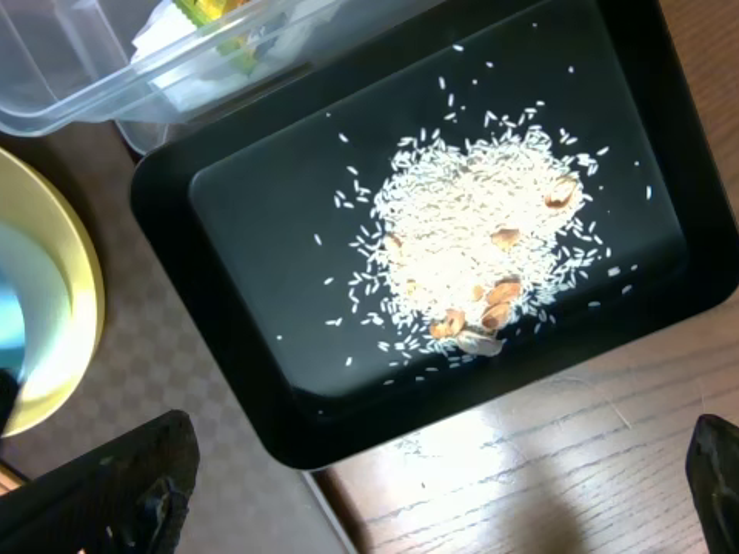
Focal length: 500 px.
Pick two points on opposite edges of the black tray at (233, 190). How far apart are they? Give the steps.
Actual size ≈ 27.2 cm
Opposite edges: (192, 315), (691, 107)
Size in pixels = √((691 - 192)² + (315 - 107)²) = 541 px
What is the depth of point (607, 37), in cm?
26.1
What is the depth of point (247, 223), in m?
0.287
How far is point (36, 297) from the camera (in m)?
0.260
